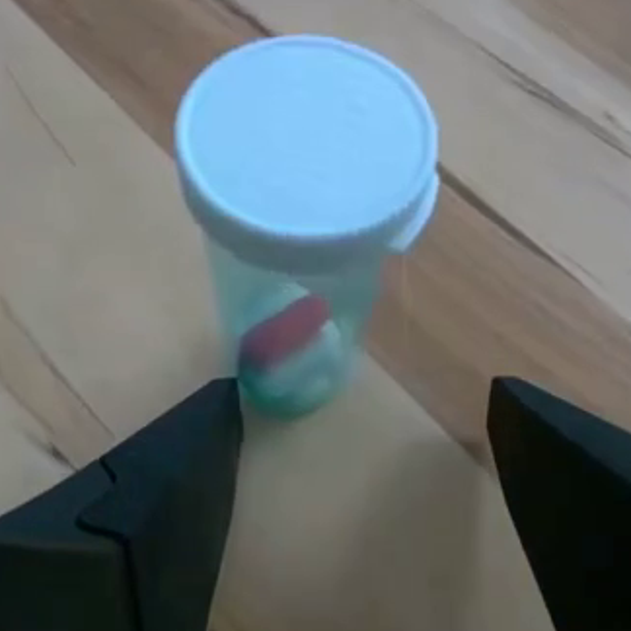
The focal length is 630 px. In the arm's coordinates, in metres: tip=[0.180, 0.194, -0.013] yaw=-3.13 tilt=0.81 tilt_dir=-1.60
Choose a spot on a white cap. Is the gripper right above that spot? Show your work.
White cap: at (304, 117)
Going straight down, the gripper lands at: (370, 412)
Error right in the image ≈ -0.014 m
Error up in the image ≈ 0.013 m
Image right, in the arm's axes = (cos(yaw), sin(yaw)) = (cos(-3.13), sin(-3.13)) = (-1.000, -0.012)
Image up, in the arm's axes = (-sin(yaw), cos(yaw)) = (0.012, -1.000)
Move = error right · image right + error up · image up = -0.014 · (-1.000, -0.012) + 0.013 · (0.012, -1.000) = (0.014, -0.013) m
Target = tip + move = (0.180, 0.194) + (0.014, -0.013) = (0.194, 0.181) m
Length of the move = √(0.014² + (-0.013)²) = 0.019 m
Lined up (within 0.02 m)? 0.019 < 0.02, so yes
